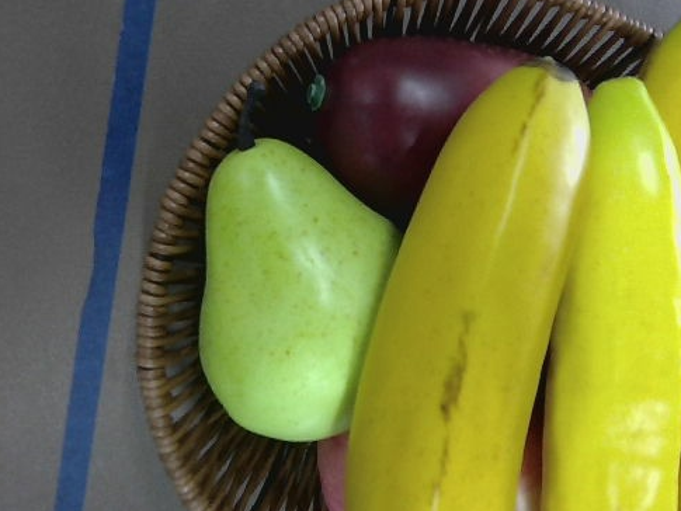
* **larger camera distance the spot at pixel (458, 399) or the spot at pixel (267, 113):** The spot at pixel (267, 113).
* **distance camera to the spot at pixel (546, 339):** 164 mm.
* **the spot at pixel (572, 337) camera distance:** 167 mm.
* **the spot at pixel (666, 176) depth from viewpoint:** 164 mm.
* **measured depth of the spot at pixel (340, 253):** 180 mm.
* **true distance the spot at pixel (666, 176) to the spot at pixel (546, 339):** 51 mm.
